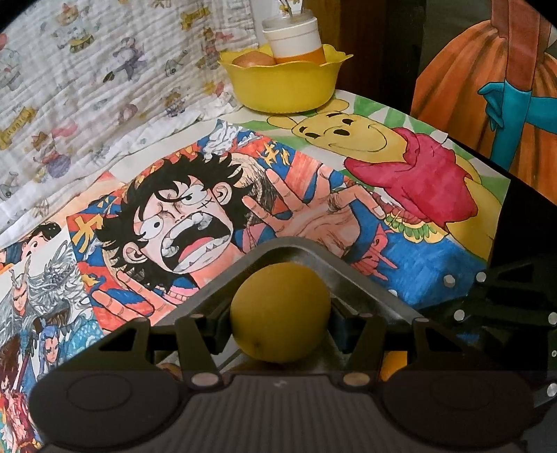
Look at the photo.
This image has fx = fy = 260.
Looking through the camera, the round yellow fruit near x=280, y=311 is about 0.115 m away.
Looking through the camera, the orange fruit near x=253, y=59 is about 0.312 m away.
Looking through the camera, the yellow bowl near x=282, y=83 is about 0.315 m away.
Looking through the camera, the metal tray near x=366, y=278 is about 0.181 m away.
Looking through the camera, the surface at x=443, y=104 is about 0.481 m away.
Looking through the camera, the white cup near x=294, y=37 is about 0.275 m away.
